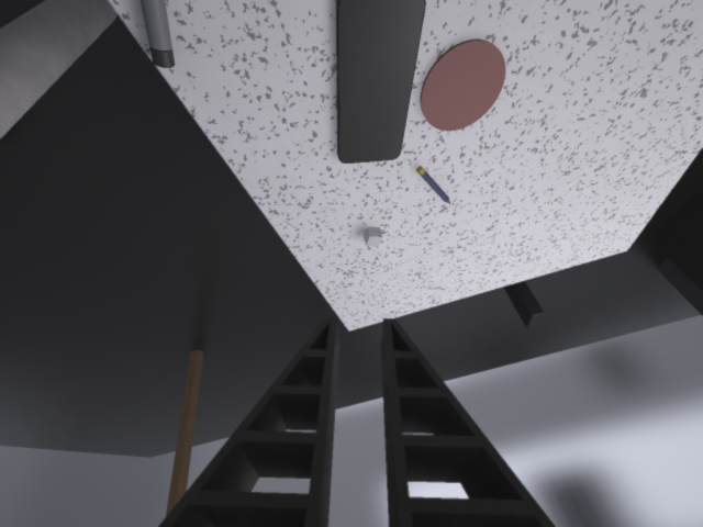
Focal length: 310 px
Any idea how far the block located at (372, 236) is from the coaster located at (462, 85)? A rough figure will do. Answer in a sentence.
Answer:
The distance separating the block located at (372, 236) and the coaster located at (462, 85) is roughly 22 cm.
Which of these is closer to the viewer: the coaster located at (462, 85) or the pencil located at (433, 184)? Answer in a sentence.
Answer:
Between the pencil located at (433, 184) and the coaster located at (462, 85), the nearer to the camera turns out to be the coaster.
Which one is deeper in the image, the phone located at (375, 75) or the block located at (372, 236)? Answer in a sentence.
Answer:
Looking at the block located at (372, 236) and the phone located at (375, 75), the one further back is the block.
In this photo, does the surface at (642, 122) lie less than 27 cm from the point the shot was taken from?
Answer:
No.
